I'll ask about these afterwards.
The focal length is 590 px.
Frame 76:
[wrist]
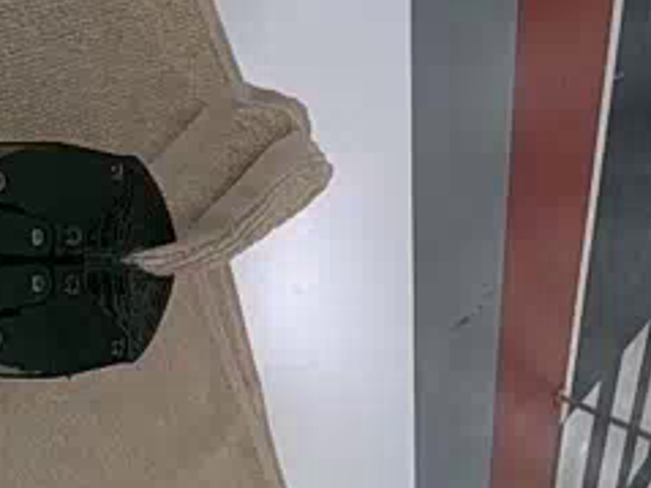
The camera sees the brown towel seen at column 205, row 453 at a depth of 408 mm.
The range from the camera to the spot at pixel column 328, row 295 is 471 mm.
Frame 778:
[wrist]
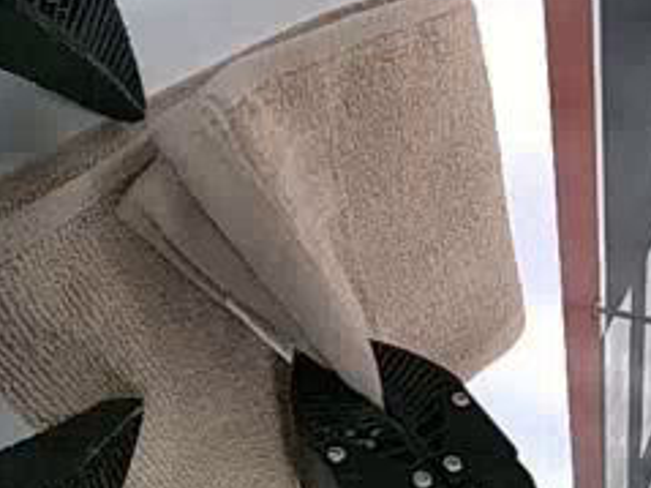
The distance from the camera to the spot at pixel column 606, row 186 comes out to 3162 mm.
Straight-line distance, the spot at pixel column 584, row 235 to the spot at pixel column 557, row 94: 878 mm.
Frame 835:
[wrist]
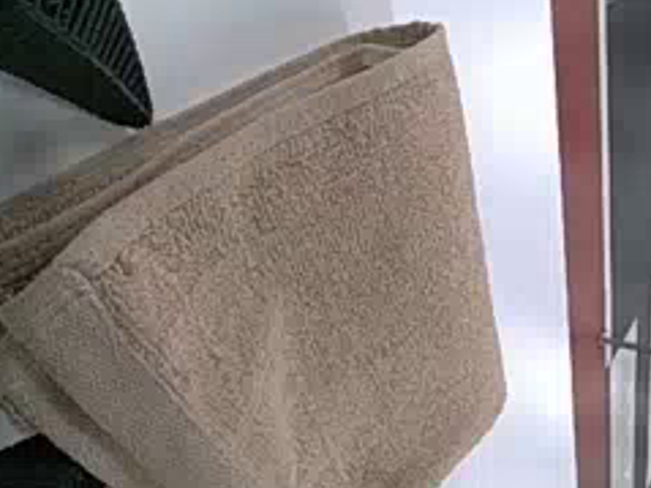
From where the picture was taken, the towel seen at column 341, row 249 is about 205 mm away.
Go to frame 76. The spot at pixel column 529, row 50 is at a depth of 2134 mm.
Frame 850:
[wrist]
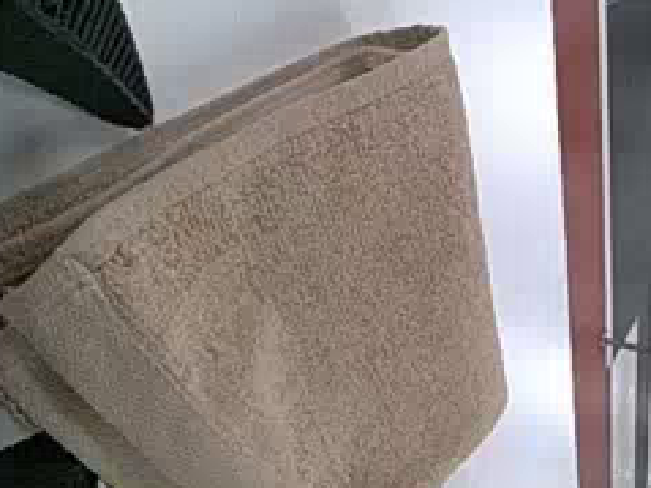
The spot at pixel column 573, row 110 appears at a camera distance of 2519 mm.
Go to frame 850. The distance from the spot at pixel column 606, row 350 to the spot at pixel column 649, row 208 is 1023 mm.
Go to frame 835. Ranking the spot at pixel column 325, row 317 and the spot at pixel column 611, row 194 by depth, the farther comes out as the spot at pixel column 611, row 194.
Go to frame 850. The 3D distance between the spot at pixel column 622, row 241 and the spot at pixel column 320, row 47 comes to 3574 mm.
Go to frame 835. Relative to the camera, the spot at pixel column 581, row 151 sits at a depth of 2662 mm.
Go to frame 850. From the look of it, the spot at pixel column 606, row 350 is 3378 mm from the camera.
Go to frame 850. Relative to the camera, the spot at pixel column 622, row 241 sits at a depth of 3359 mm.
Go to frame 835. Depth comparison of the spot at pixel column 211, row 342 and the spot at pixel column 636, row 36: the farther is the spot at pixel column 636, row 36.
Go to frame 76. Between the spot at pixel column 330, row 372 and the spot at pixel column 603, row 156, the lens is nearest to the spot at pixel column 330, row 372.
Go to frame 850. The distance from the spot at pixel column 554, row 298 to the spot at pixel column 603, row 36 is 2659 mm.
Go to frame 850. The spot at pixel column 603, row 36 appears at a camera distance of 2666 mm.
